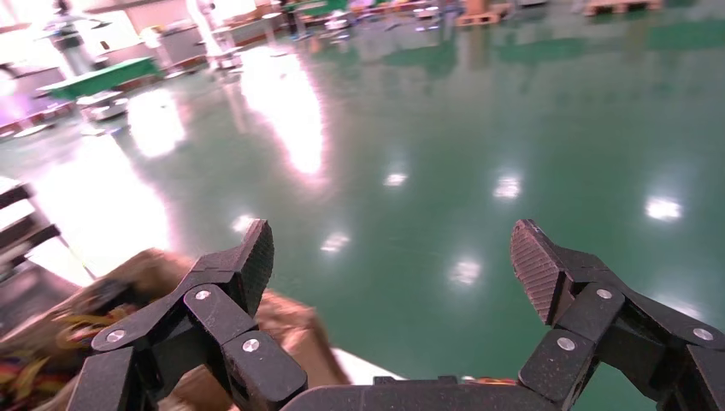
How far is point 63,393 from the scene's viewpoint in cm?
30.3

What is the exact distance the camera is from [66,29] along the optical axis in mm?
4760

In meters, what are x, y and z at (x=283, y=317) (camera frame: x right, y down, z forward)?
(-0.068, 0.090, 0.310)

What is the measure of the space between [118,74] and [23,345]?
5.507 m

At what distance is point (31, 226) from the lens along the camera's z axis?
0.907m

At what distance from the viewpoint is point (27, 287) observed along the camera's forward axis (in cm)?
133.4

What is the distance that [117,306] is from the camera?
0.357m

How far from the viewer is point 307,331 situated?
29.1cm

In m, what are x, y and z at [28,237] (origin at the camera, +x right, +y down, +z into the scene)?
(-0.820, 0.068, 0.900)

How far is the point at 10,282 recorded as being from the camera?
4.535 ft

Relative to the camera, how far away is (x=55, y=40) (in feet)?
15.562

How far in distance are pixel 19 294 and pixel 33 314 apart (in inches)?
7.13

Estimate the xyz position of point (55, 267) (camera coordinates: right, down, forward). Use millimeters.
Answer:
(-1146, 214, 1365)

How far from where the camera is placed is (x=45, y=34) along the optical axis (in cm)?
465.9
